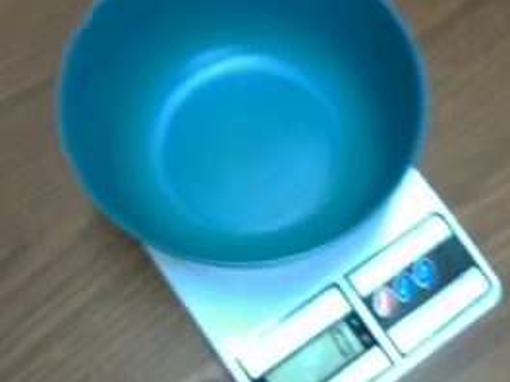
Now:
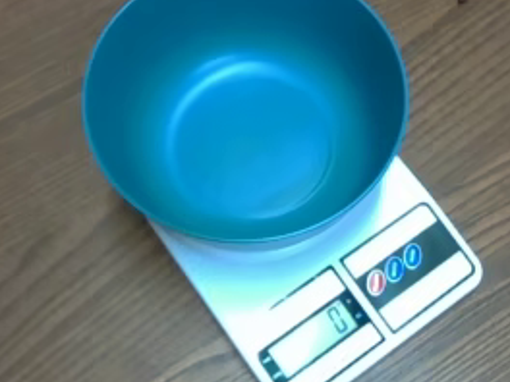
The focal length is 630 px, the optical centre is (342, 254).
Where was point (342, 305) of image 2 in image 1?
[348, 327]
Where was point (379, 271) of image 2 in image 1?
[388, 288]
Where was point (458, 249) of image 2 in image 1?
[474, 265]
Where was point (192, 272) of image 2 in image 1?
[181, 289]
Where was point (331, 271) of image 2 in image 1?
[335, 288]
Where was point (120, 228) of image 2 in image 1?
[103, 238]
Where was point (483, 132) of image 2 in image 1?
[501, 135]
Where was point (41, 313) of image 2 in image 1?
[15, 332]
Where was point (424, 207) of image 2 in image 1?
[437, 218]
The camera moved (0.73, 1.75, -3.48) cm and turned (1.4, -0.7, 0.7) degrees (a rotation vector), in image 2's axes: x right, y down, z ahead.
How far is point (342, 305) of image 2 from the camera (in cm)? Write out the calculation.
Same point in image 1: (348, 327)
Lens distortion: small
Corrected for the turn = (348, 327) rotated by (-1.4, 0.7, -0.7) degrees = (357, 343)
Shift in y = 343 − 305 = 38 px
Pixels from centre = 343 − 254 = 89 px
Depth = (focal length × move down − pixels from centre × move ahead) / shift = (630 × 1.75 − 89 × (-3.48)) / 38 = (1102.5 − (-309.72)) / 38 = 1412.22 / 38 = 37.2 cm
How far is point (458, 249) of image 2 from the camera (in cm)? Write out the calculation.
Same point in image 1: (474, 265)
Lens distortion: small
Corrected for the turn = (474, 265) rotated by (-1.4, 0.7, -0.7) degrees = (482, 279)
Shift in y = 279 − 249 = 30 px
Pixels from centre = 279 − 254 = 25 px
Depth = (focal length × move down − pixels from centre × move ahead) / shift = (630 × 1.75 − 25 × (-3.48)) / 30 = (1102.5 − (-87)) / 30 = 1189.5 / 30 = 39.6 cm
